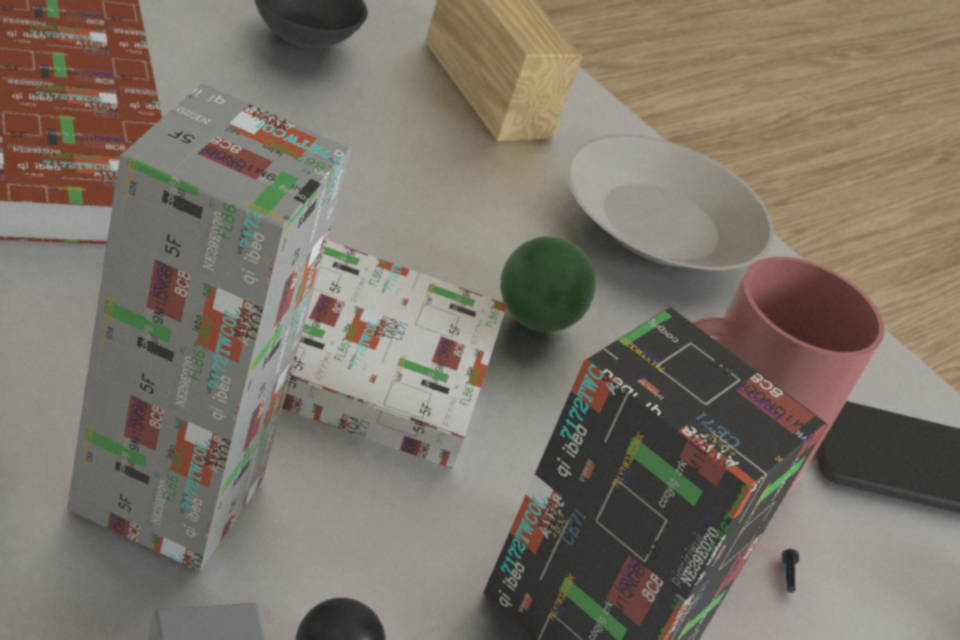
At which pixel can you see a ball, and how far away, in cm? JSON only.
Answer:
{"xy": [548, 284], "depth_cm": 84.5}

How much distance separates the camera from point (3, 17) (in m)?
0.93

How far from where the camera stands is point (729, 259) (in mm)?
975

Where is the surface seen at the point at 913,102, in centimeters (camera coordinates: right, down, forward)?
(87.5, -43.9, 298.0)

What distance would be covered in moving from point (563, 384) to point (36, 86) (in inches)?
14.20

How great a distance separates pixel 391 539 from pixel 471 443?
8.8 cm

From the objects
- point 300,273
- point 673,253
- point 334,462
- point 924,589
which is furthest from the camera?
point 673,253

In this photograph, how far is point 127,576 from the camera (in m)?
0.67

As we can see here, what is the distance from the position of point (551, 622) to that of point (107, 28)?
50.1 centimetres

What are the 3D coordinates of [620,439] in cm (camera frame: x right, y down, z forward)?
(5.9, 5.0, 62.3)

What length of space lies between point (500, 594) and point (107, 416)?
0.672 ft

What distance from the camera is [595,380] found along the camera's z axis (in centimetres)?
62.0

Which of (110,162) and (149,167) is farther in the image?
(110,162)

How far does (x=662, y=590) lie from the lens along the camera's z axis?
638 millimetres

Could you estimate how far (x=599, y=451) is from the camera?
2.078 feet

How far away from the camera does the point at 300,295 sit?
633 mm

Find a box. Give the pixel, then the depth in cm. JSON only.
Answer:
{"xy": [650, 490], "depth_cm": 62.2}

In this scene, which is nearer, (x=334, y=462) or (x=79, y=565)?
(x=79, y=565)

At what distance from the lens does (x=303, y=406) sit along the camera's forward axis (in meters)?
0.77
